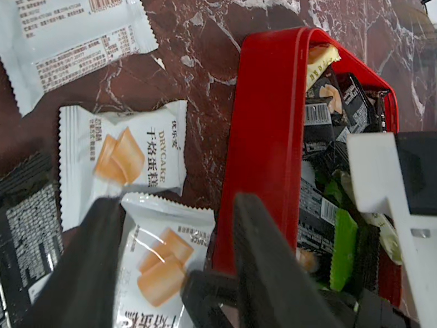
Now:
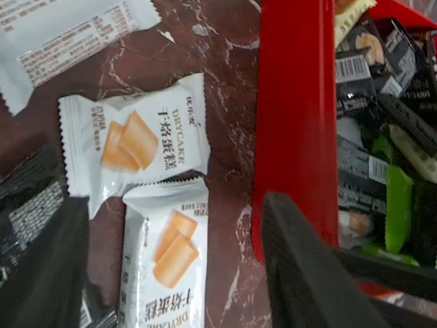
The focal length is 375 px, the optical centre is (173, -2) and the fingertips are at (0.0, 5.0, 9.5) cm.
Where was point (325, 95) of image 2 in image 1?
[293, 135]
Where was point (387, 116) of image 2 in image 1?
[340, 162]
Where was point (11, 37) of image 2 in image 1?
[31, 43]
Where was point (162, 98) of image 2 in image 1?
[151, 118]
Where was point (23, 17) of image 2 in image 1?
[43, 26]
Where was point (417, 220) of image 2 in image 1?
[358, 262]
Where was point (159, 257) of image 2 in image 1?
[146, 269]
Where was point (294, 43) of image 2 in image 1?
[269, 84]
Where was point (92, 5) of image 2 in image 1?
[102, 24]
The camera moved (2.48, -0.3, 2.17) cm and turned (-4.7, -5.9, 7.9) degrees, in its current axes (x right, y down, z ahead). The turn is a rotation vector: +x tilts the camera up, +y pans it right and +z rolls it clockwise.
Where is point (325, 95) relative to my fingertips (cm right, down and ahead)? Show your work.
Same point in image 1: (293, 135)
Lens distortion: small
With the camera's turn undone = (293, 135) rotated by (4.7, 5.9, -7.9) degrees = (350, 85)
Disparity in x = 350 - 325 = 25 px
Pixels from centre = 350 - 173 = 177 px
Depth = (focal length * move right - pixels from centre * move ahead) / disparity = (375 * 2.48 - 177 * 2.17) / 25 = (930 - 384.09) / 25 = 545.91 / 25 = 21.8 cm
Right of the camera ~ 8.8 cm
Down from the camera ~ 5.3 cm
From the fingertips = (right, down, depth) - fingertips = (8.8, 5.3, 21.8) - (0.0, 5.0, 9.5) = (8.8, 0.3, 12.3) cm
Between the fingers? no
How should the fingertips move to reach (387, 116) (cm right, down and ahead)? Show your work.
Same point in image 1: (340, 162)
Lens distortion: small, but non-square pixels can throw off triangulation
Depth by eye ~ 29.7 cm
Right of the camera ~ 17.0 cm
Down from the camera ~ 8.8 cm
From the fingertips = (right, down, depth) - fingertips = (17.0, 8.8, 29.7) - (0.0, 5.0, 9.5) = (17.0, 3.8, 20.2) cm
Between the fingers? no
